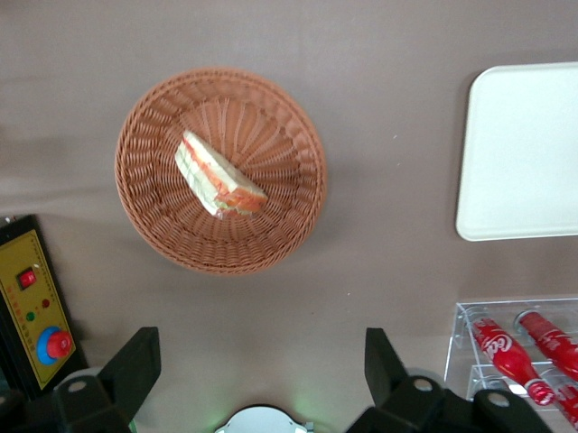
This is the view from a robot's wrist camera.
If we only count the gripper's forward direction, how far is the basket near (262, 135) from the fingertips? 37.1 cm.
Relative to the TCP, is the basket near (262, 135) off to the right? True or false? False.
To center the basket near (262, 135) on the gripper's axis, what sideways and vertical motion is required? Left by 2.8 cm, up by 11.7 cm.
